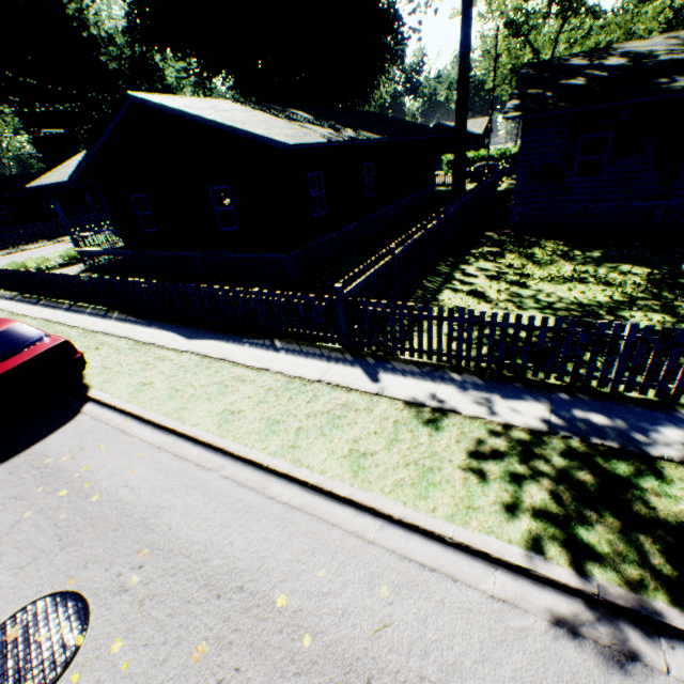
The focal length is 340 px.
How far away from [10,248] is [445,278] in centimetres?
4078

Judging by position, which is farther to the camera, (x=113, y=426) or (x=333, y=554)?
(x=113, y=426)

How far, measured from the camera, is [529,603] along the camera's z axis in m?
3.34

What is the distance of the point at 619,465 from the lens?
4.41 meters

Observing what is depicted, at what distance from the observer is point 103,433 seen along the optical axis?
21.0 feet

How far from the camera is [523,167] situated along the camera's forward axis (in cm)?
1432

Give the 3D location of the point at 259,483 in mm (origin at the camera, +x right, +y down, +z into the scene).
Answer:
(-1204, 2059, 4973)

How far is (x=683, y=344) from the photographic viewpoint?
4.94m

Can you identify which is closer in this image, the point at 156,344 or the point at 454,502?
the point at 454,502

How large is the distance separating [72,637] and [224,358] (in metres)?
5.35

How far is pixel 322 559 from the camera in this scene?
3926 millimetres

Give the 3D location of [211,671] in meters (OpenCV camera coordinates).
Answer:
(-1.21, 3.04, 3.15)

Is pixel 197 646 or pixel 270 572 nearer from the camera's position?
pixel 197 646

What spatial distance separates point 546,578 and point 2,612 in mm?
5883

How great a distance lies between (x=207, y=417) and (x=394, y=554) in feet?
13.2

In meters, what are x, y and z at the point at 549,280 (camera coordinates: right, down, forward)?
(6.14, -1.81, 10.09)

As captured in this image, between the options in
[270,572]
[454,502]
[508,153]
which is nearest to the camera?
[270,572]

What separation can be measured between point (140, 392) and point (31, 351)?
230cm

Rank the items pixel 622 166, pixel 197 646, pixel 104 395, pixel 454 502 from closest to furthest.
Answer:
pixel 197 646 → pixel 454 502 → pixel 104 395 → pixel 622 166

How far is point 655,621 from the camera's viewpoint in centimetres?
305

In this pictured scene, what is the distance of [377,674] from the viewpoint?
300 centimetres

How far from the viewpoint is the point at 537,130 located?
1356 centimetres

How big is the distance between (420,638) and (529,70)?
21384 mm
